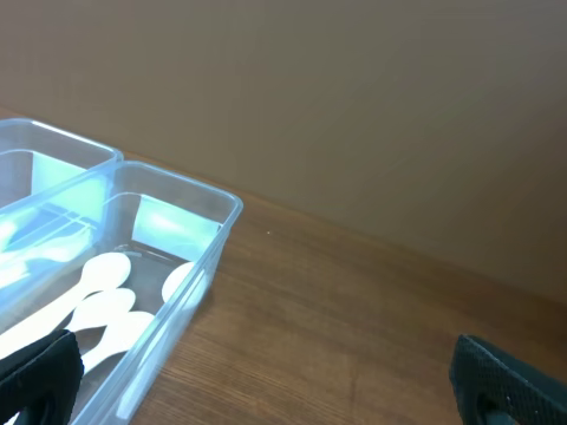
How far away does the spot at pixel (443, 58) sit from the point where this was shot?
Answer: I'd estimate 50.2 centimeters.
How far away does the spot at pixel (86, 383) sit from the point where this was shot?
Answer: I'd estimate 26.4 centimeters.
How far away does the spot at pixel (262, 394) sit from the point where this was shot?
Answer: I'd estimate 30.3 centimeters.
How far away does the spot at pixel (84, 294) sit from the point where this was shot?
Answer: I'd estimate 33.1 centimeters.
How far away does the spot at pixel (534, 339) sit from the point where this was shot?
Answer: I'd estimate 50.2 centimeters.
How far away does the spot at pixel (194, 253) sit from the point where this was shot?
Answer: I'd estimate 40.2 centimeters.
